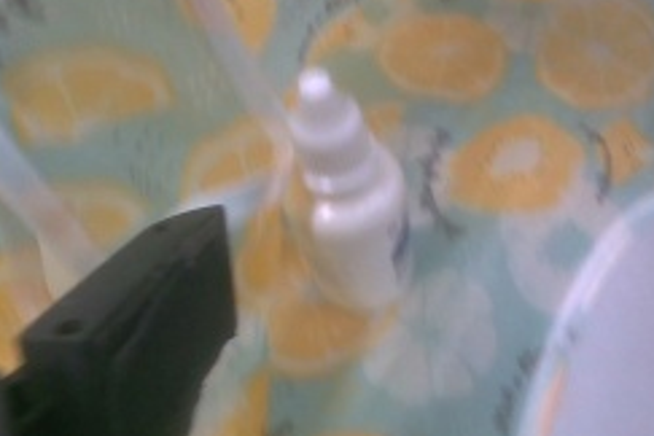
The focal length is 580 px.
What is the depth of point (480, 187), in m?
0.193
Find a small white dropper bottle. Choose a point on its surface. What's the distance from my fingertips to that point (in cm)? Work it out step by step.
Where the fingertips would meet: pixel (470, 230), depth ≈ 11.2 cm
Small white dropper bottle: pixel (345, 208), depth ≈ 13.9 cm
Forward = object depth − fingertip depth = 13.9 − 11.2 = 2.7 cm
Right of the fingertips ≈ -2.7 cm
Down from the fingertips ≈ -0.4 cm
Distance = √(forward² + right² + down²) = √(2.7² + (-2.7)² + (-0.4)²) = 3.8 cm
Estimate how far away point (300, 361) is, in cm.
16.4
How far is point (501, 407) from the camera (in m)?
0.153
